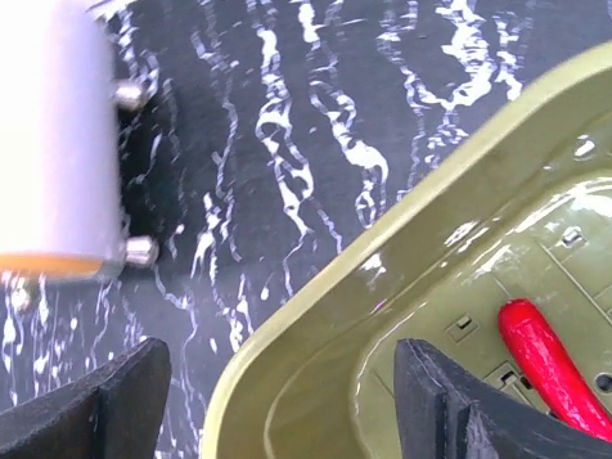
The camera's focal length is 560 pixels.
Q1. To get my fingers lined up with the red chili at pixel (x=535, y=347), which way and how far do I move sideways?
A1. right by 12.8 centimeters

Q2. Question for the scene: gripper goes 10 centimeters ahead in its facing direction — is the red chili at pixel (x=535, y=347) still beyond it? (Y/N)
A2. N

